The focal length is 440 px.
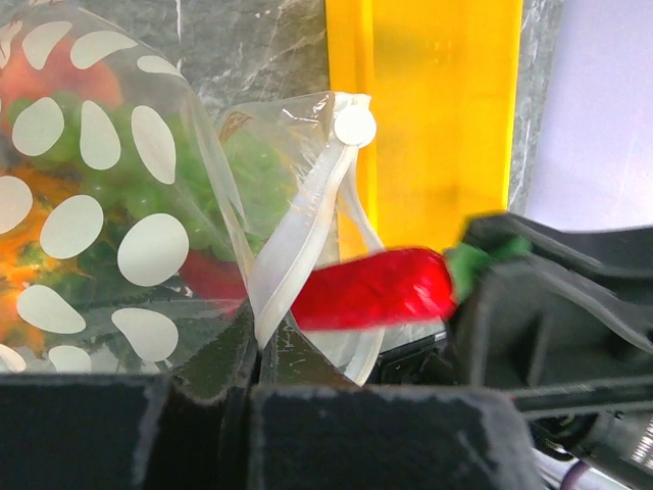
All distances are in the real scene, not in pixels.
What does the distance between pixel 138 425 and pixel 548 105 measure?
2.811 ft

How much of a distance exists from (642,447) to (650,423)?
0.013 metres

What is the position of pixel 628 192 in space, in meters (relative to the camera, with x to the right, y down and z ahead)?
(0.450, -0.079, 0.699)

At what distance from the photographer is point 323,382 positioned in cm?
7.7

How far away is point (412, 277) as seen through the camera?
14.3 cm

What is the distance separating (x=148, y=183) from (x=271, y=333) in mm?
104

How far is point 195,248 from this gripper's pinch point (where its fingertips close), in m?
0.046

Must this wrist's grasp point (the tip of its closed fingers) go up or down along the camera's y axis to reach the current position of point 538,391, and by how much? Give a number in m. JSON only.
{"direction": "down", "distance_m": 0.036}

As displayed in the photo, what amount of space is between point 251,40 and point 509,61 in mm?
311

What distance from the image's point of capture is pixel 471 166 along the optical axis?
58.5cm

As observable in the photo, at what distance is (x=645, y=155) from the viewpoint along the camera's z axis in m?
0.676

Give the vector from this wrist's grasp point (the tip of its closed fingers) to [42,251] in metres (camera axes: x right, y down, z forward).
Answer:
(-0.093, -0.016, 0.017)

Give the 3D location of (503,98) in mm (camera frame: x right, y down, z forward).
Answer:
(204, -170, 532)

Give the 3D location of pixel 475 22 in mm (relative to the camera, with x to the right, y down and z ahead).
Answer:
(172, -258, 527)

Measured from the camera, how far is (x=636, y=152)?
0.684 meters

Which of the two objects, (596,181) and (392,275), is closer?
(392,275)

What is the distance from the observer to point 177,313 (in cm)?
16.7

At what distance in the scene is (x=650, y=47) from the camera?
658 millimetres

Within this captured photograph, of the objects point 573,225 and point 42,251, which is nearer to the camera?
point 42,251

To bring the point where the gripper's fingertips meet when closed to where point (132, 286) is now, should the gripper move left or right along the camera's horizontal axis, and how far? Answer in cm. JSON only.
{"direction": "left", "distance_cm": 5.7}

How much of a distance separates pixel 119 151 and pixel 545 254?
0.164 m

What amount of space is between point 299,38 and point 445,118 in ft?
0.773

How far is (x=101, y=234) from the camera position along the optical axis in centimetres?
16.9

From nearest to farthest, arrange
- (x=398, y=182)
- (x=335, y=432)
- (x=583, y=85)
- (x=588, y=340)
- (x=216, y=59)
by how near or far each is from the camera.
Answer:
1. (x=335, y=432)
2. (x=588, y=340)
3. (x=216, y=59)
4. (x=398, y=182)
5. (x=583, y=85)

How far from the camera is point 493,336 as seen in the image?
0.494 ft

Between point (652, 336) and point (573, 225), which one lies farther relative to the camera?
point (573, 225)

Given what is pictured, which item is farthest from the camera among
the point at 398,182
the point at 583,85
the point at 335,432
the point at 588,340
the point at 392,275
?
the point at 583,85
